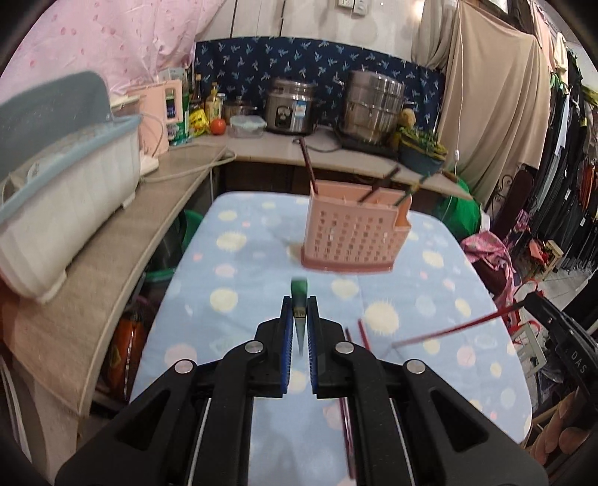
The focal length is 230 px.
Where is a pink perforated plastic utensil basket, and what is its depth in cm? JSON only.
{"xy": [350, 237], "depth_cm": 37.3}
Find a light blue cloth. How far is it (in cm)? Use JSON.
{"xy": [239, 264], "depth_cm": 40.7}
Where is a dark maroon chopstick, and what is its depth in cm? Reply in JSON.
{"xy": [306, 157], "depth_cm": 34.8}
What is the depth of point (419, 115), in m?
1.040
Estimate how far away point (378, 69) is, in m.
0.957
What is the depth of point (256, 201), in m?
0.582
